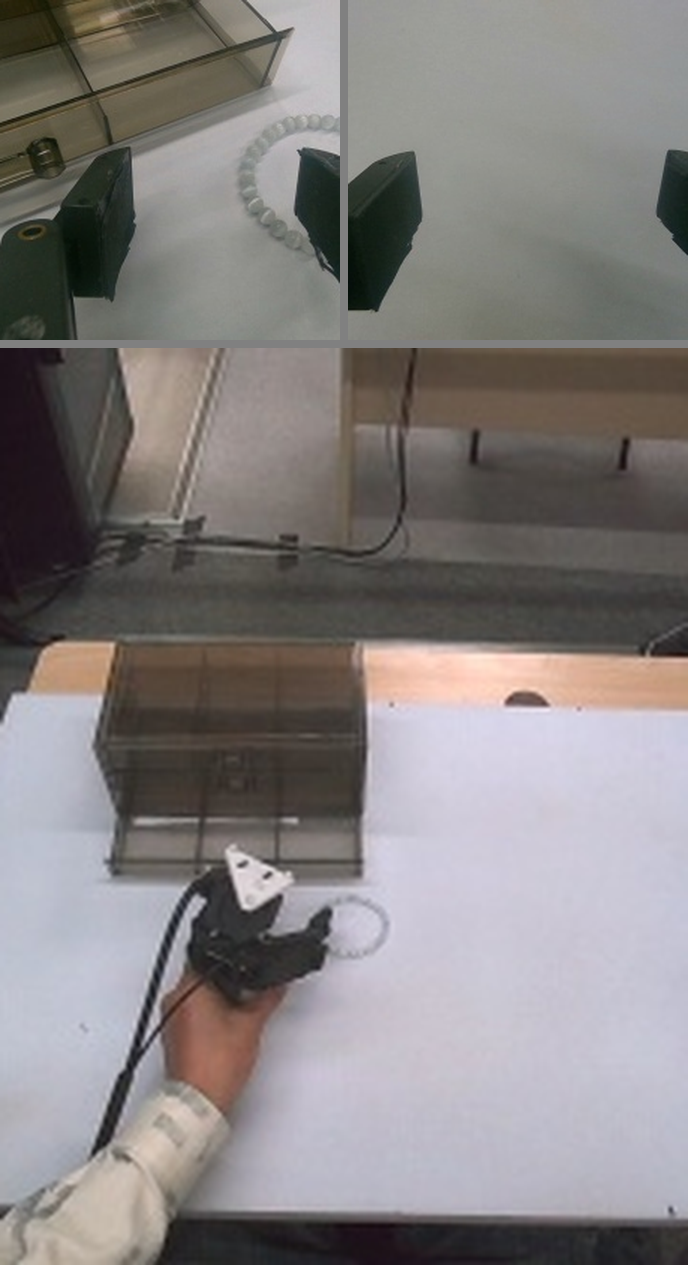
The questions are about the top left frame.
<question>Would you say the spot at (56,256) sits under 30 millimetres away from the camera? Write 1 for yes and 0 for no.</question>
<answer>0</answer>
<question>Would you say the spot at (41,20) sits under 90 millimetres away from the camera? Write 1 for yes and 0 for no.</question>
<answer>0</answer>
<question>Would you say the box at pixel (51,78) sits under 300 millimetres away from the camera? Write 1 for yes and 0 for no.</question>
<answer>1</answer>
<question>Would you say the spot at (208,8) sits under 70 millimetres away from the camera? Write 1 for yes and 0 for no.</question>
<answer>0</answer>
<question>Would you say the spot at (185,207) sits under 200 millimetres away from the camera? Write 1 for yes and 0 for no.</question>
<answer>1</answer>
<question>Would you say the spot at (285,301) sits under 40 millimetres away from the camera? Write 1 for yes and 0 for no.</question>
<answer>0</answer>
